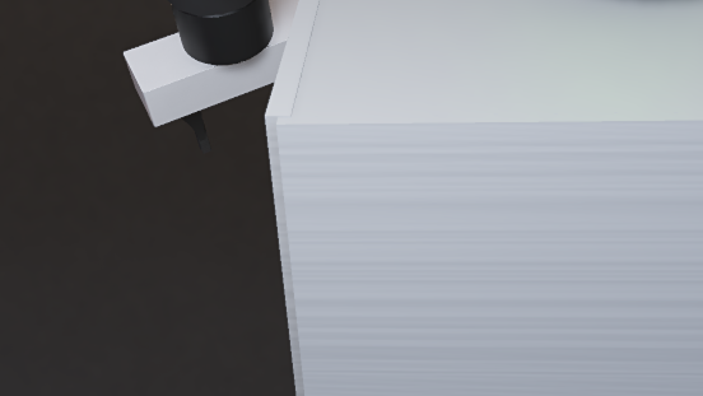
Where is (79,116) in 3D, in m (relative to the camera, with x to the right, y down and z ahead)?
(-0.434, -0.130, 1.486)

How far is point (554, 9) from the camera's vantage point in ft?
0.89

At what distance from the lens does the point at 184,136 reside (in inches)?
55.63

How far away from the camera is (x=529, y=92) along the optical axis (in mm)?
227

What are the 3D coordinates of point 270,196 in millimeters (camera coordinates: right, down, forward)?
(-110, -2, 1259)

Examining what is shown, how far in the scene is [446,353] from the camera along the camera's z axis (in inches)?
10.04

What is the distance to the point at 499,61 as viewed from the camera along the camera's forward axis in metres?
0.24

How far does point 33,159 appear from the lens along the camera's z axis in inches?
54.12

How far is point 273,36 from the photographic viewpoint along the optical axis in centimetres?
58.2

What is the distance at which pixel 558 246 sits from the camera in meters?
0.23

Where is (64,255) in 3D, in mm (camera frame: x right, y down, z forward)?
(-362, 72, 1166)

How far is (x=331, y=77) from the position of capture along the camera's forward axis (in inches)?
9.43

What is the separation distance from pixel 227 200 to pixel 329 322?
1.02 m
